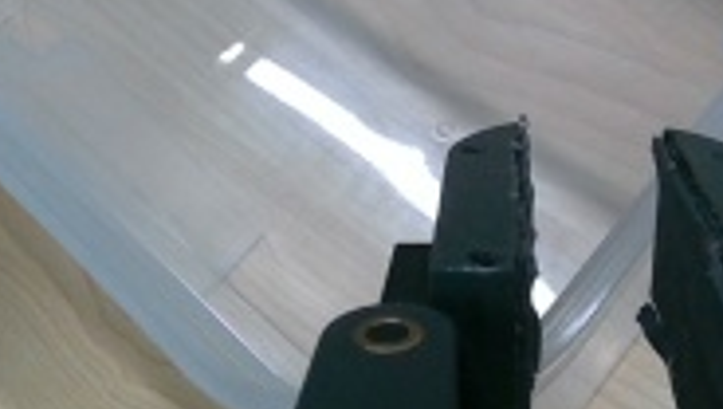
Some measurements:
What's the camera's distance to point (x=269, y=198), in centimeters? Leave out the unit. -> 23.9
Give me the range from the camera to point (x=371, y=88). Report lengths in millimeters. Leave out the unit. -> 245
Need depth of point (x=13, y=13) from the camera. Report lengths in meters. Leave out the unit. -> 0.290
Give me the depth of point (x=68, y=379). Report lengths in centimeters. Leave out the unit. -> 23.3
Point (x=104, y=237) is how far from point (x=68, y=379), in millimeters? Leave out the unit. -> 36
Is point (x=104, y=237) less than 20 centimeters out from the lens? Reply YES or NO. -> NO
